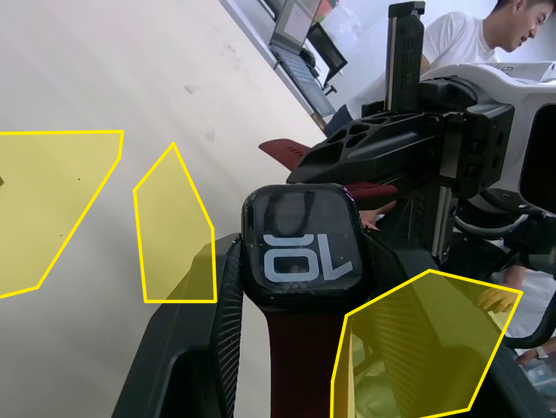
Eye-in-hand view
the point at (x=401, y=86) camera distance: 14.0 centimeters
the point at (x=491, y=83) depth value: 13.8 centimeters
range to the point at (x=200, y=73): 36.9 centimeters
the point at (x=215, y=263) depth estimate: 7.9 centimeters
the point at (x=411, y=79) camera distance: 14.0 centimeters
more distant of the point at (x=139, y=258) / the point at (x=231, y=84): the point at (x=231, y=84)
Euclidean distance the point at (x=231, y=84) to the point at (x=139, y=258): 31.0 centimeters
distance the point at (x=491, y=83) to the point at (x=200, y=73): 30.1 centimeters
